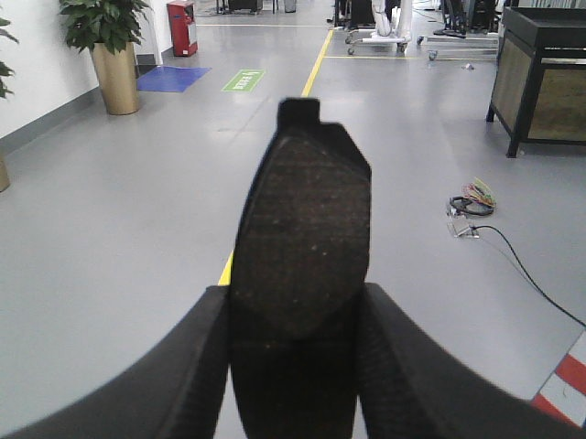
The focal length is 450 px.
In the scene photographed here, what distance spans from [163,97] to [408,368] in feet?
13.14

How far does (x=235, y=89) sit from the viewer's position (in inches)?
156.34

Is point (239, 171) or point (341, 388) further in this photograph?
point (239, 171)

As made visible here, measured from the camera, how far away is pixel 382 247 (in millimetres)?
1927

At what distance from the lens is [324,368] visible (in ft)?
0.37

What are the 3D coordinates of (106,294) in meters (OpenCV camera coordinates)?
(-0.688, 0.333, 1.684)

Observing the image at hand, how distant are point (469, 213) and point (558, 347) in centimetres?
79.2

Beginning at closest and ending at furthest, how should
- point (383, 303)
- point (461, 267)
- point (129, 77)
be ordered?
point (383, 303)
point (461, 267)
point (129, 77)

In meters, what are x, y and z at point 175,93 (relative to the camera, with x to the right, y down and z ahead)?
(-1.002, -0.951, 3.884)

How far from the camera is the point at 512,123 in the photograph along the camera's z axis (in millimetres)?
2677

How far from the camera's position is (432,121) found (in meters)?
3.22

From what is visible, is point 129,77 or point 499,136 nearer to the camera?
point 499,136

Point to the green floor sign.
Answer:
(244, 80)

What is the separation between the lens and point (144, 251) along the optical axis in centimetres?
191.0

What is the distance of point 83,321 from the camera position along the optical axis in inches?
61.65

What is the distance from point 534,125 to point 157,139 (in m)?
2.29

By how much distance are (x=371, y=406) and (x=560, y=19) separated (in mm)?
3091

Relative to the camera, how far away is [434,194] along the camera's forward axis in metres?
2.31
